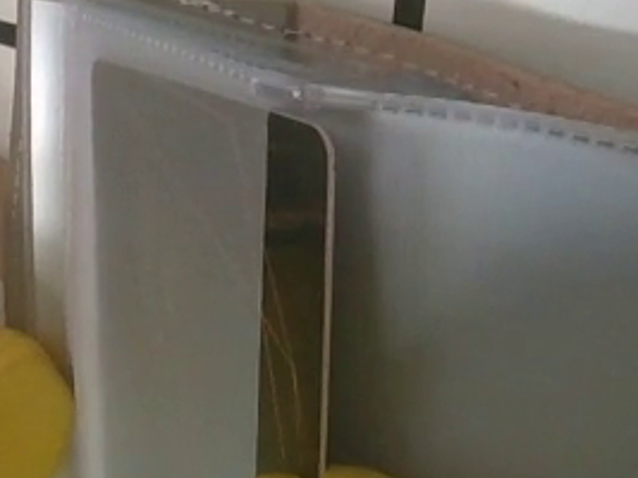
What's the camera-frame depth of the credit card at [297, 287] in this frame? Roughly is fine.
Roughly 4 inches from the viewpoint.
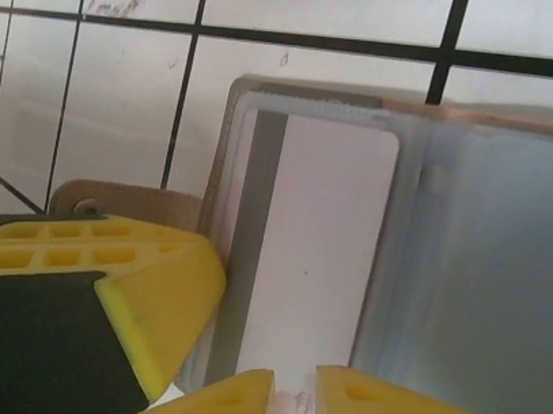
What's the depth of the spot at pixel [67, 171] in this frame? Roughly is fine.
Roughly 10 inches from the viewpoint.
